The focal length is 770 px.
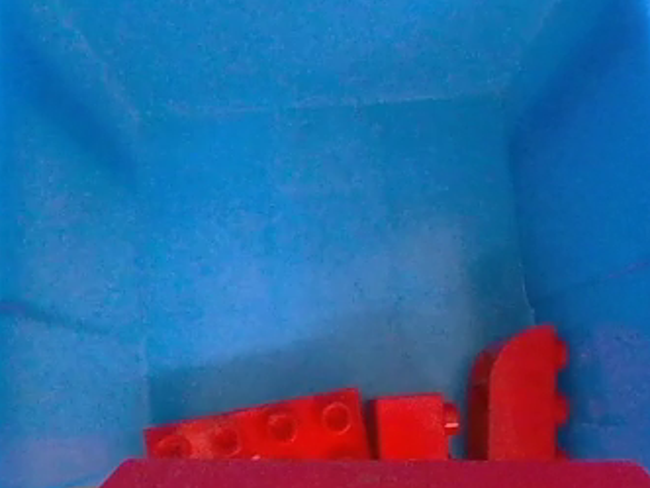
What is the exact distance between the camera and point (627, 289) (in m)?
0.17

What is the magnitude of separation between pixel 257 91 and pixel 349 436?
11.0 cm

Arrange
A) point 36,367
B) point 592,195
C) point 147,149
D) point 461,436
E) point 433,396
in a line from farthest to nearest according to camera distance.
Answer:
1. point 147,149
2. point 461,436
3. point 433,396
4. point 592,195
5. point 36,367

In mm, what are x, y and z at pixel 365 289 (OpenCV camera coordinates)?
(13, 15, 252)

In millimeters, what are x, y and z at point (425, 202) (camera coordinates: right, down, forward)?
(34, -14, 257)

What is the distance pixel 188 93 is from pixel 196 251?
5.1cm

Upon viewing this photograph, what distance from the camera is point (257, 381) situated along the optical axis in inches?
9.68

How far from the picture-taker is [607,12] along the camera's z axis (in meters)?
0.17

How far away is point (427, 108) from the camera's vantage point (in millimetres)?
262

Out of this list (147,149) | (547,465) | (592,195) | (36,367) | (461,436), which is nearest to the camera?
(547,465)

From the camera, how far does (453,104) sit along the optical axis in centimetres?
26.2

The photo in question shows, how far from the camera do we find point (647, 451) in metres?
0.17

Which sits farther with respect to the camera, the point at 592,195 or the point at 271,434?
the point at 271,434

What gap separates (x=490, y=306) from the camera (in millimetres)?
250

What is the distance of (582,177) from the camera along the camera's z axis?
0.20 metres

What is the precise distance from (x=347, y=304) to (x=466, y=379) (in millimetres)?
45

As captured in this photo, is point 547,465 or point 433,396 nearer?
point 547,465

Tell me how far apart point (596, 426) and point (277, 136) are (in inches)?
5.36

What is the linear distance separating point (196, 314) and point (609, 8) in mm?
152

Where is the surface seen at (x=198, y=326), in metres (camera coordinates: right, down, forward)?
(-0.040, 0.026, 0.249)

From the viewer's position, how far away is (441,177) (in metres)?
0.26

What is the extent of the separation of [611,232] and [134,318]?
14.1cm
